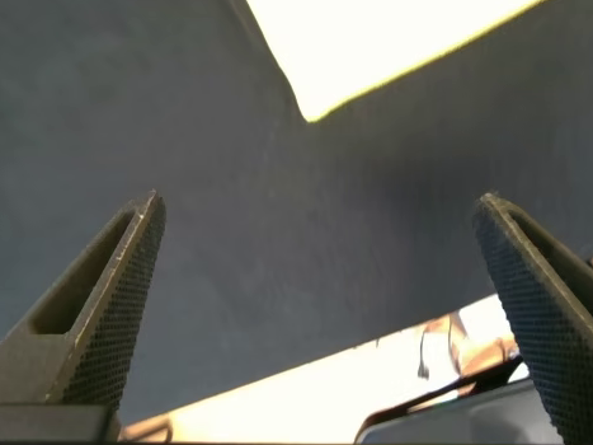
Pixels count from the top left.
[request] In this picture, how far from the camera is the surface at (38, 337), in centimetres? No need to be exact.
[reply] 7 centimetres.
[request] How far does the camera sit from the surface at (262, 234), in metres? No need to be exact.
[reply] 0.29 metres.
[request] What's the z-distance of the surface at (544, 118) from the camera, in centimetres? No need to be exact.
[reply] 25 centimetres.
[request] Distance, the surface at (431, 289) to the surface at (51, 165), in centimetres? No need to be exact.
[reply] 29 centimetres.
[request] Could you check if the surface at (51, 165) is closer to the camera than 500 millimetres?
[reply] Yes.
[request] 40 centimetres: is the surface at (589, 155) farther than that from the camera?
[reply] No.
